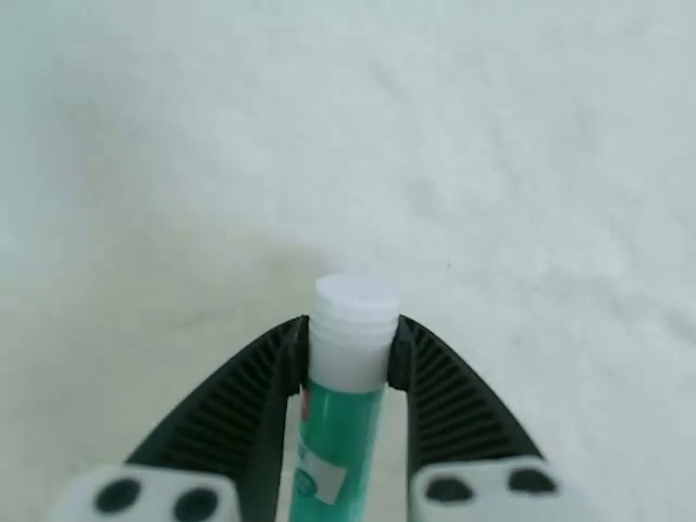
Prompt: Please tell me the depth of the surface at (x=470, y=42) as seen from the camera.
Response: 0.133 m.

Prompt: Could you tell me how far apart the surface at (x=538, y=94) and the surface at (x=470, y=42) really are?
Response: Close to 0.023 m.

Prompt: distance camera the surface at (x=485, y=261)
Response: The surface at (x=485, y=261) sits about 0.148 m away.

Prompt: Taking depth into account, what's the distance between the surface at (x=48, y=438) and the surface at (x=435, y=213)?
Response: The distance is about 0.175 m.

